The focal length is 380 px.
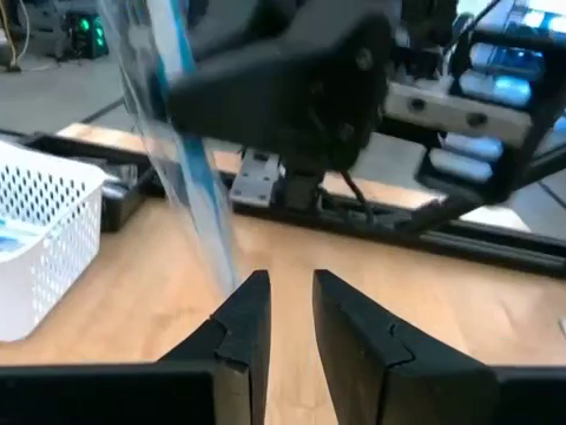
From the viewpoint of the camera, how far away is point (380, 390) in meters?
0.063

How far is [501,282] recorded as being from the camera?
0.455m

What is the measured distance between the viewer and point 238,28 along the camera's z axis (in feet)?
0.422

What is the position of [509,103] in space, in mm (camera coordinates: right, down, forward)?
(76, -37, 135)

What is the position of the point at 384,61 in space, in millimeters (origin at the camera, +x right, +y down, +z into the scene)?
(33, -48, 126)

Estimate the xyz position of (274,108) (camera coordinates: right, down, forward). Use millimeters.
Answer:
(-3, -32, 116)

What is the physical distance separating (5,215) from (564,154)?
1.861 feet

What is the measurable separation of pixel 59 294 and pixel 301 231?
26.6cm

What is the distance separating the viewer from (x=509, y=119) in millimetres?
133

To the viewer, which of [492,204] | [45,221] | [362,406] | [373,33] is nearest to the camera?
[362,406]

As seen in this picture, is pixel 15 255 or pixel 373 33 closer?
pixel 373 33

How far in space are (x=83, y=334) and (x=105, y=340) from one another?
1.9 cm

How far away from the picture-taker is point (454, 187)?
154 millimetres

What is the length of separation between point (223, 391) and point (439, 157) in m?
0.138

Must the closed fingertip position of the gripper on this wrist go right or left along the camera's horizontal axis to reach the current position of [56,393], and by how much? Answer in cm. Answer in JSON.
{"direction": "left", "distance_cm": 2.3}

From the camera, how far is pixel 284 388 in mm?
280

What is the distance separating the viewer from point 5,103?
265.6 centimetres

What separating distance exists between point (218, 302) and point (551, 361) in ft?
1.003

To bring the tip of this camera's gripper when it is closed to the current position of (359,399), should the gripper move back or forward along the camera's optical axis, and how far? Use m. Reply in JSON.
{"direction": "back", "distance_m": 0.037}

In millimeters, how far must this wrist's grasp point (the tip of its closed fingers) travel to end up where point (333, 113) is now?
62

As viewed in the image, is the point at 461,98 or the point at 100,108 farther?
the point at 100,108

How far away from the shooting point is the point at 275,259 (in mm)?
407

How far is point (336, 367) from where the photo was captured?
0.276 feet

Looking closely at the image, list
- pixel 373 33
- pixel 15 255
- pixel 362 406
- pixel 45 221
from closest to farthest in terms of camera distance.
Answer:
pixel 362 406, pixel 373 33, pixel 15 255, pixel 45 221

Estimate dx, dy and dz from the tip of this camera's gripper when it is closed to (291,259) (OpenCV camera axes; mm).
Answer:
(7, 30, 303)

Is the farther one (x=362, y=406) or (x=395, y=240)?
(x=395, y=240)

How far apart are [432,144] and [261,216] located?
326 millimetres
